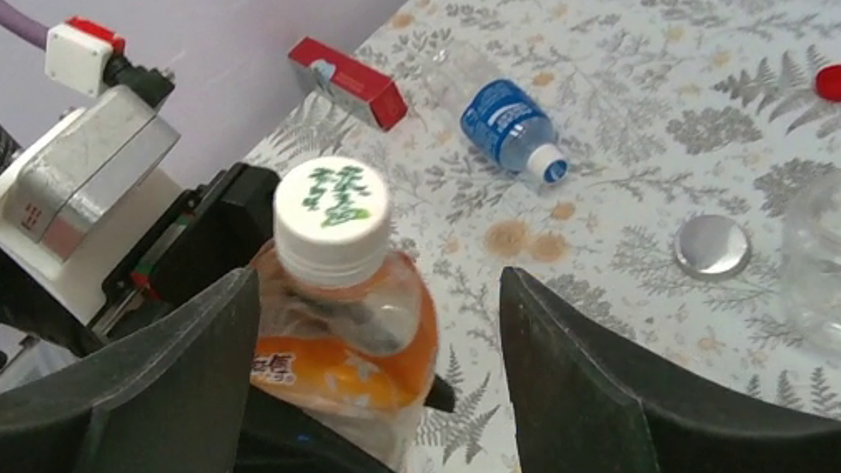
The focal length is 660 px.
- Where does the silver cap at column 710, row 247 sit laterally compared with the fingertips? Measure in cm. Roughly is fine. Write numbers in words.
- twenty-five centimetres right
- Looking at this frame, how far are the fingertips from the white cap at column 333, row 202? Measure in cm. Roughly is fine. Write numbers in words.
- three centimetres
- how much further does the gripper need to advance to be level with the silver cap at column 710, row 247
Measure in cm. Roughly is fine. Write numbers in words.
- twenty-one centimetres
